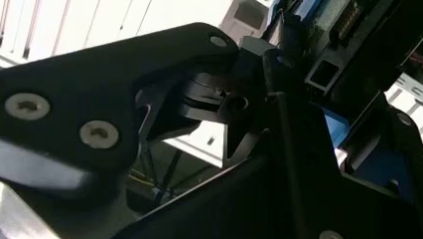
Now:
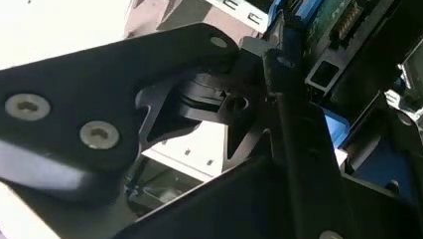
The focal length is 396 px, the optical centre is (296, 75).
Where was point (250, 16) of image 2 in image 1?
hidden
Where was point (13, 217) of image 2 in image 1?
on the gripper
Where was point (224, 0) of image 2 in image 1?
hidden
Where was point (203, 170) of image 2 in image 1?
hidden
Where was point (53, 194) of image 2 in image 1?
on the gripper
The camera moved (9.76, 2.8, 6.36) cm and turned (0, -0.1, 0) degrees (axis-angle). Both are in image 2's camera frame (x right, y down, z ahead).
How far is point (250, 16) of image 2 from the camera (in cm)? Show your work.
Same point in image 1: hidden, so can't triangulate
Depth ≈ 31.1 cm
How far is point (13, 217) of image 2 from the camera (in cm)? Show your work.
Same point in image 1: it moves with the camera, so can't triangulate
Depth ≈ 6.4 cm
